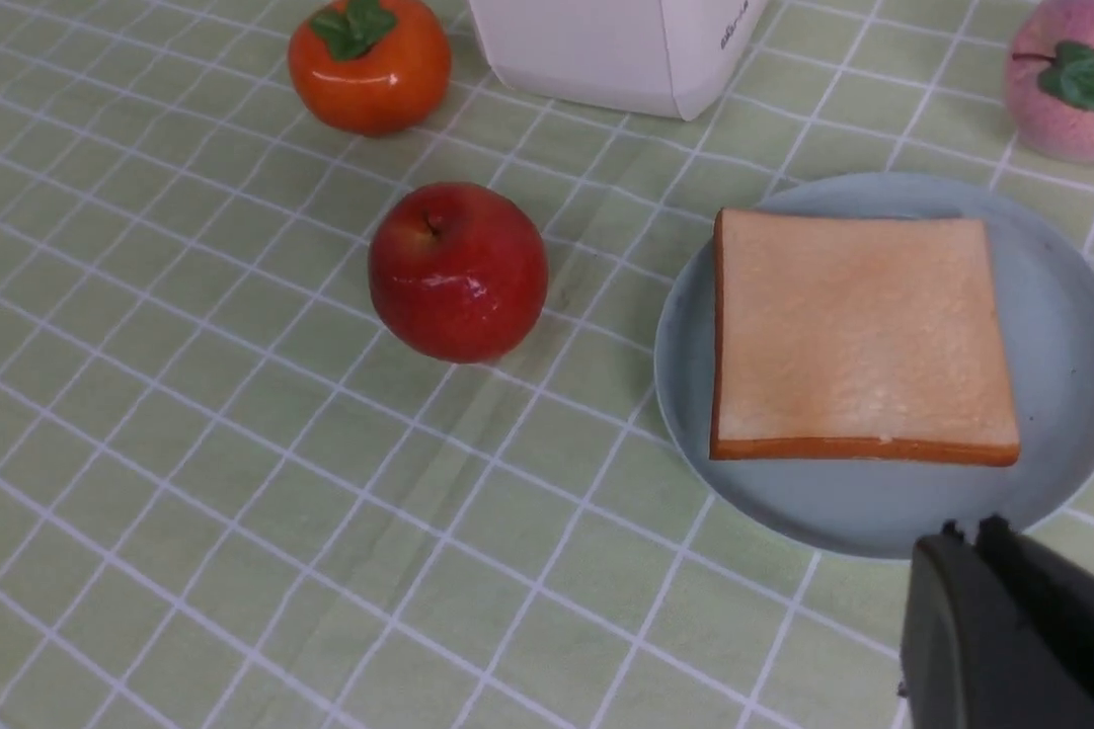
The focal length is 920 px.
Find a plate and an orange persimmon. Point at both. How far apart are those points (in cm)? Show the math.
Plate: pixel (854, 507), depth ~ 36.4 cm
Orange persimmon: pixel (368, 47), depth ~ 49.8 cm
Offset across the image ~ 32.4 cm
Depth offset = 49.8 - 36.4 = 13.4 cm
Distance = sqrt(offset across the image**2 + depth offset**2) = sqrt(32.4**2 + 13.4**2) = 35.1 cm
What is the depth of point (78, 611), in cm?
42.1
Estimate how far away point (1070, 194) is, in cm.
42.5
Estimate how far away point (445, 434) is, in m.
0.428
